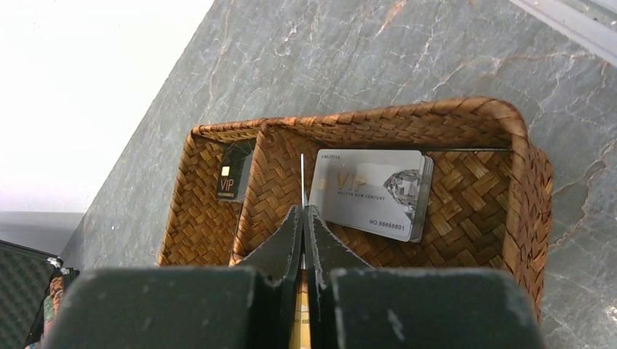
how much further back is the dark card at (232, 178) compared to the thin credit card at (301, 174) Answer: 5.3cm
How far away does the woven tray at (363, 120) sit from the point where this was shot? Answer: 16.1cm
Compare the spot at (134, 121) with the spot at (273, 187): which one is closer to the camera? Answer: The spot at (273, 187)
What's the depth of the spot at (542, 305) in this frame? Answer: 15.5cm
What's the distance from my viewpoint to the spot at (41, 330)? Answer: 69.6cm
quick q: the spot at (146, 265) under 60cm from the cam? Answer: Yes
